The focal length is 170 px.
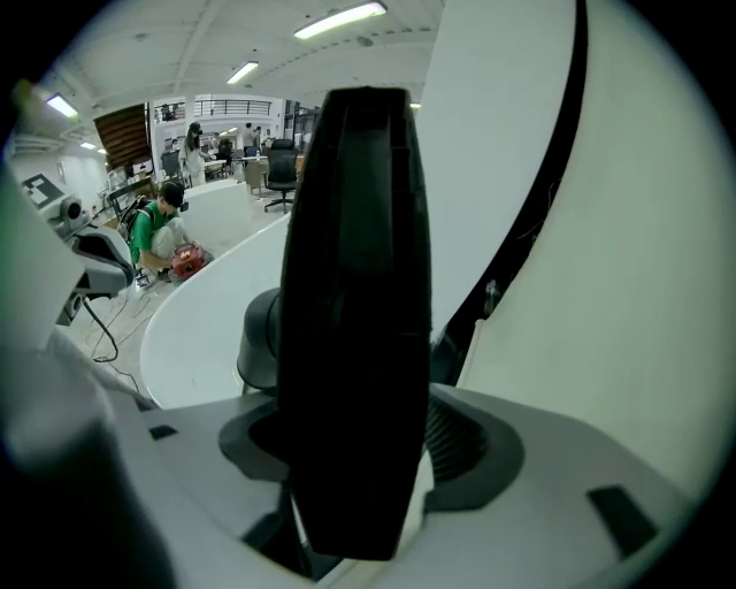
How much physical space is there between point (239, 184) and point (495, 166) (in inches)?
96.94

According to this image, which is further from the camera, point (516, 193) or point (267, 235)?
point (267, 235)

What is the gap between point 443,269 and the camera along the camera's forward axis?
308 millimetres

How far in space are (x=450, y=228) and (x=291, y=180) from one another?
10.107 feet

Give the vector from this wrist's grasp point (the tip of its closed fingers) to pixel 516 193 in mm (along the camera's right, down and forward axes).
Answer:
(217, -200, 74)

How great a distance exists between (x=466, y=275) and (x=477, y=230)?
0.267 feet

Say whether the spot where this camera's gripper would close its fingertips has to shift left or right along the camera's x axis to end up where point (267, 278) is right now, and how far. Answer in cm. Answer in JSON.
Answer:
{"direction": "left", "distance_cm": 51.5}

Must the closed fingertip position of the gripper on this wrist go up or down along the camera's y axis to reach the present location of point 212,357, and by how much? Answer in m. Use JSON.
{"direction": "down", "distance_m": 0.205}

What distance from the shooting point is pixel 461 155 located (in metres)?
0.199

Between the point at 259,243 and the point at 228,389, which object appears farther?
the point at 259,243

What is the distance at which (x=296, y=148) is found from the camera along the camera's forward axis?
215.5 centimetres

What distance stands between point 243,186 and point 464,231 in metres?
2.455

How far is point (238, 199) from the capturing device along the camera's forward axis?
161.2cm

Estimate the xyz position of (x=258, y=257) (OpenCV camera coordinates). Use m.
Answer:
(-0.539, -0.192, 0.745)

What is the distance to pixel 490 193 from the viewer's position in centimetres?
20.4

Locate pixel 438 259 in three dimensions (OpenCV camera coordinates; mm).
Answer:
(128, -69, 304)

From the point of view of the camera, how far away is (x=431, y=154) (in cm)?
22.3

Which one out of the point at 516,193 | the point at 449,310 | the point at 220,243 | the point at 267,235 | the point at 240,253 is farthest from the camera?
the point at 220,243

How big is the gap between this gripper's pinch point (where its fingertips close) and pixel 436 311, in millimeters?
294

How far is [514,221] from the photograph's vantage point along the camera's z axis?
205 millimetres

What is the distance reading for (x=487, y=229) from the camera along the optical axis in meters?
0.231

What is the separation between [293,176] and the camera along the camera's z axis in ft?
7.724

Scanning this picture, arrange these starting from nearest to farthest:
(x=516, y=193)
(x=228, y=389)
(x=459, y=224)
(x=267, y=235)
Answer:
(x=516, y=193), (x=459, y=224), (x=228, y=389), (x=267, y=235)

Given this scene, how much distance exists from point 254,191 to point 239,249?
3.390m

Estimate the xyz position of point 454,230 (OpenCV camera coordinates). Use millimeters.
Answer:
(143, -111, 264)

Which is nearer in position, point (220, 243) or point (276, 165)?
point (220, 243)

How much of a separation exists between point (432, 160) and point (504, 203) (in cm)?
12.9
